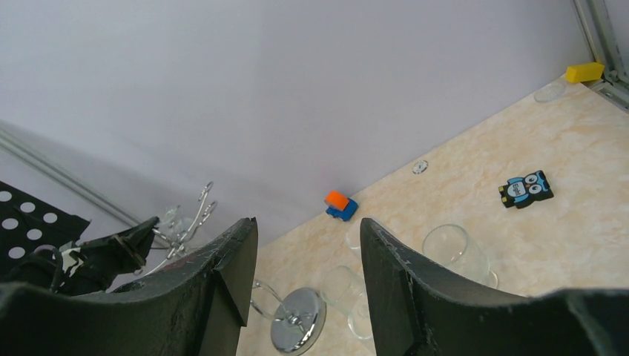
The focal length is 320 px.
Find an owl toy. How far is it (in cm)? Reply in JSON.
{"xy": [527, 189], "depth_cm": 51.3}
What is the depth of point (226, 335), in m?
0.097
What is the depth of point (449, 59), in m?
0.649
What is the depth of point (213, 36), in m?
0.662
